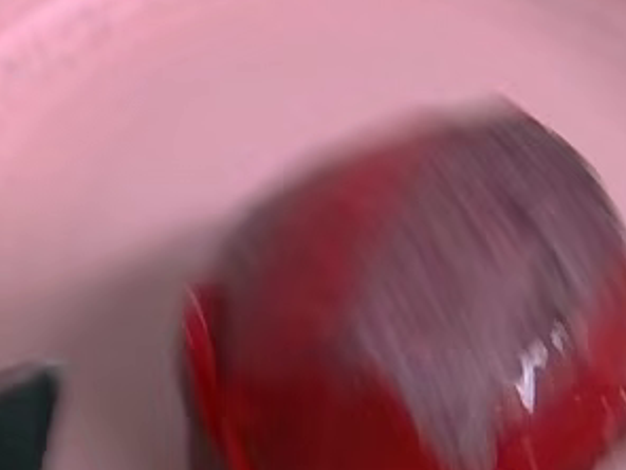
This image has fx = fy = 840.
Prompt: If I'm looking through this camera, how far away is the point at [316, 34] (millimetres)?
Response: 198 mm

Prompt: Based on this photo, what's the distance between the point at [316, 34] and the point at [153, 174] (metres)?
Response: 0.055 m

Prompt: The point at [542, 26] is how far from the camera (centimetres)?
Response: 19.7 cm

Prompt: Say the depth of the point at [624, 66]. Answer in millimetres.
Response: 188 mm

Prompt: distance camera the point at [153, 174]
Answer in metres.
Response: 0.168 m

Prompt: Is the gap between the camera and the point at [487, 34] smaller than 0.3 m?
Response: yes

